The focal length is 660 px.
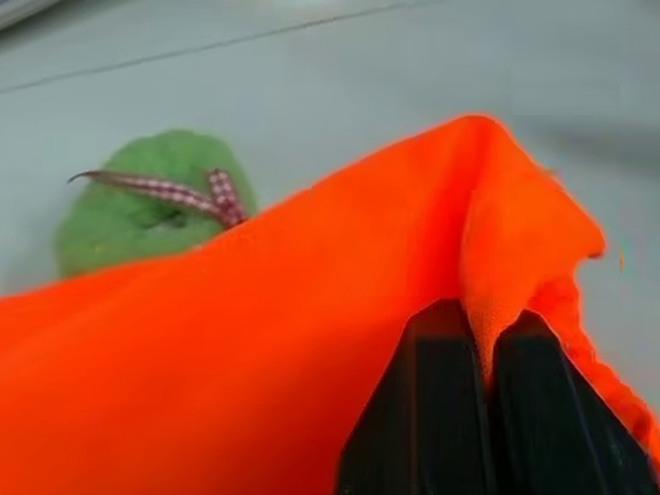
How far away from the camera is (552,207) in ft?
0.337

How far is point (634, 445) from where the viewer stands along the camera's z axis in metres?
0.063

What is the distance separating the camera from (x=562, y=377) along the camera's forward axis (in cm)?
6.7

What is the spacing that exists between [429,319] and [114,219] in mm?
137

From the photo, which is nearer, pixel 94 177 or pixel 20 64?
pixel 94 177

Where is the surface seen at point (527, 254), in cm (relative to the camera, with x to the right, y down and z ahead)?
(2.7, 0.1, 9.0)

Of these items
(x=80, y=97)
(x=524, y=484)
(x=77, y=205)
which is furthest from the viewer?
(x=80, y=97)

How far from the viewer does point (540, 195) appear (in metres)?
0.104

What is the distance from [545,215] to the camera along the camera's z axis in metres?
0.100

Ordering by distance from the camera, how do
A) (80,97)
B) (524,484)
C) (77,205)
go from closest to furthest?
1. (524,484)
2. (77,205)
3. (80,97)

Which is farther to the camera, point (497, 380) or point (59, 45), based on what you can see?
point (59, 45)

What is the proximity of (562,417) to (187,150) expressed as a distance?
0.178 metres

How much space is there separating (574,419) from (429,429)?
0.58 inches

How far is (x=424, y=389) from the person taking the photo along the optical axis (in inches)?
2.67

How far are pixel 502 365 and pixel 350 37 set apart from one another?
29.5cm

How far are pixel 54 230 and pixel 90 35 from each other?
0.515 feet

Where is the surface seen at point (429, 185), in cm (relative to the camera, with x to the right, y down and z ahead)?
(1.8, -1.1, 12.2)

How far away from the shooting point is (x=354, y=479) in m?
0.063

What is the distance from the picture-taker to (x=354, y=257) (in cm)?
12.4

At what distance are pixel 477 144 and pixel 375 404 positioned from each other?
6.7 centimetres

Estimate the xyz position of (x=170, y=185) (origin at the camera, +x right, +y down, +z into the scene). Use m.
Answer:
(-0.046, -0.018, 0.197)

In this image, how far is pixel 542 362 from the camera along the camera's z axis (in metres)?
0.069

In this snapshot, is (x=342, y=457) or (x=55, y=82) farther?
(x=55, y=82)
